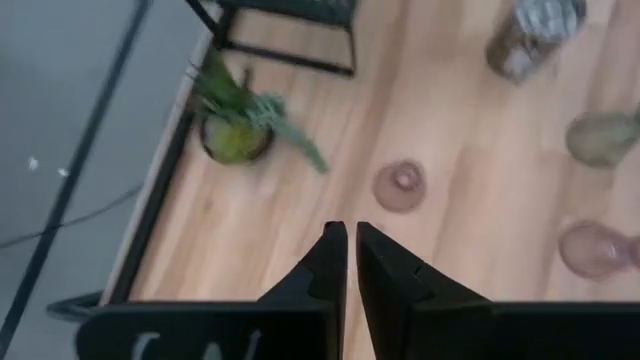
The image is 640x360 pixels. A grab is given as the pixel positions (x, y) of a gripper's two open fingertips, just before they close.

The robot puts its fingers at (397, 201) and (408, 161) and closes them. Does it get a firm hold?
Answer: Yes

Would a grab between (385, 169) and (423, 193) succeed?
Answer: Yes

